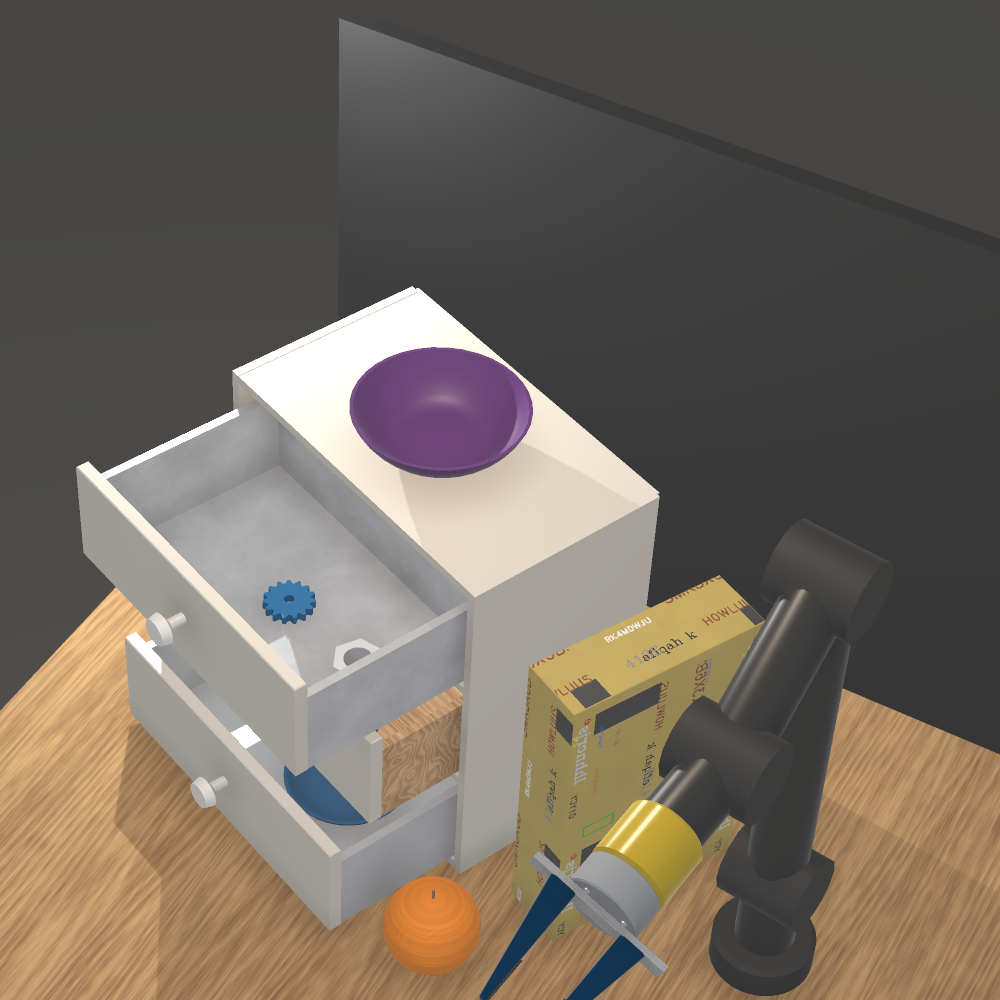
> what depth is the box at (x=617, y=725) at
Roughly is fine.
2.1 m or so.
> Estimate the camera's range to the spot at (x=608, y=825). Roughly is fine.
Approximately 2.2 m.
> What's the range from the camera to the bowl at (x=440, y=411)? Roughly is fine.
About 2.2 m.
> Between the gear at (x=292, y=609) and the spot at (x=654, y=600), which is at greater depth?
The spot at (x=654, y=600) is farther.
